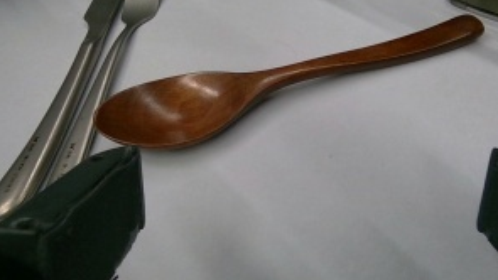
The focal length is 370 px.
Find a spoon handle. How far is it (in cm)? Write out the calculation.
Pixel: (458, 31)
Edge pixels: (262, 87), (482, 25)
Size in pixels = √((482 − 262)² + (87 − 25)²) = 229 px
True size ≈ 10.7 cm
Depth = focal length × true size / size in pixels = 370 × 10.7 / 229 = 17.3 cm
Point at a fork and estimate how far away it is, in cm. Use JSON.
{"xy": [140, 9], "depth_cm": 22.9}
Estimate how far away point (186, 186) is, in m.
0.15
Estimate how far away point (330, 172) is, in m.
0.14
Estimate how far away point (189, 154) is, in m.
0.16
